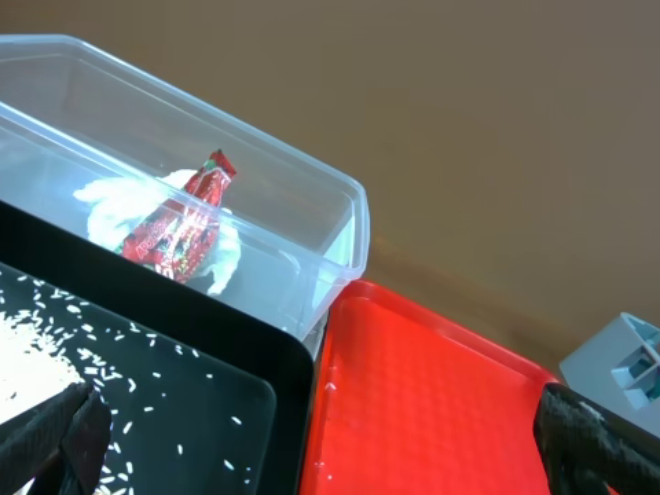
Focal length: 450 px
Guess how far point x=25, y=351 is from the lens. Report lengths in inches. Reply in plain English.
The camera is separated from point x=25, y=351 by 9.9 in.
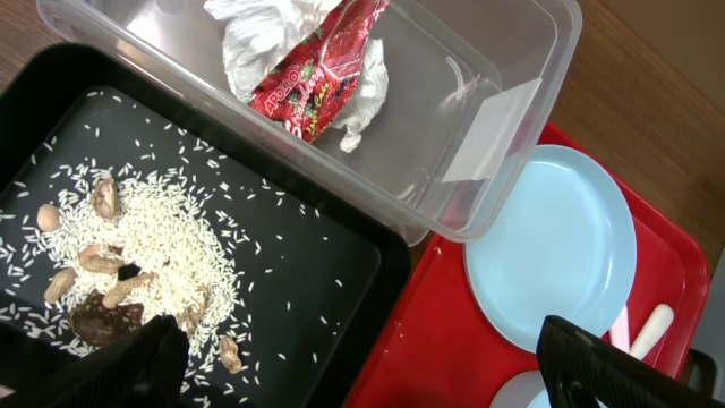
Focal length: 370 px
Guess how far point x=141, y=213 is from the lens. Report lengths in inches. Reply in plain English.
The camera is separated from point x=141, y=213 by 9.9 in.
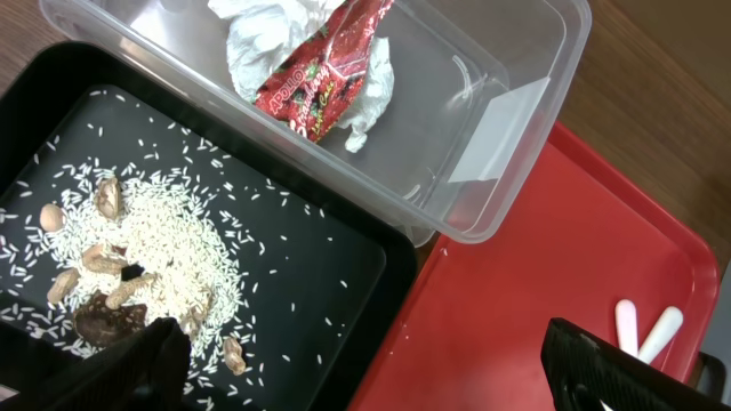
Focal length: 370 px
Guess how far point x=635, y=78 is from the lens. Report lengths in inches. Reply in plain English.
The camera is separated from point x=635, y=78 by 15.3 in.
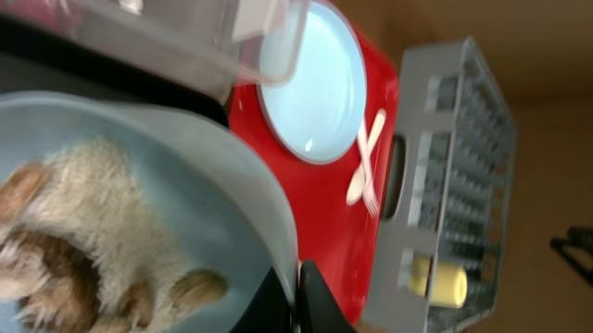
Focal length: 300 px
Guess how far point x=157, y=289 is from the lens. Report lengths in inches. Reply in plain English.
The camera is separated from point x=157, y=289 by 4.3 in.
